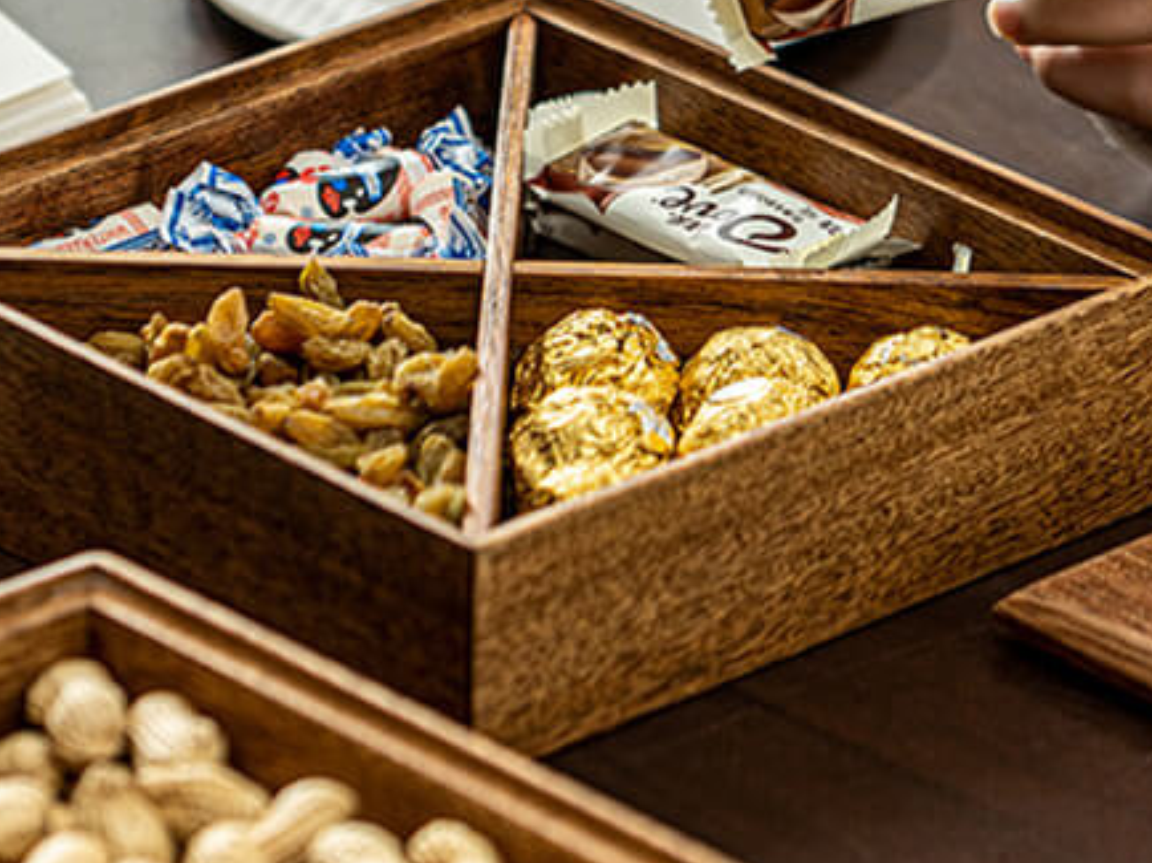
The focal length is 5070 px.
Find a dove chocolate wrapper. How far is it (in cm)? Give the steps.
Location: (678, 195)
Edge pixels: (526, 147), (909, 253)
Size in pixels = √((909 − 526)² + (253 − 147)²) = 397 px
Real size ≈ 7.7 cm
Distance from the camera = focal length × real size ÷ size in pixels = 5070 × 7.7 ÷ 397 = 98.3 cm
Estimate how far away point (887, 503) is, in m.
0.904
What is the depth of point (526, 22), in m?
1.019
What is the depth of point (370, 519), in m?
0.856
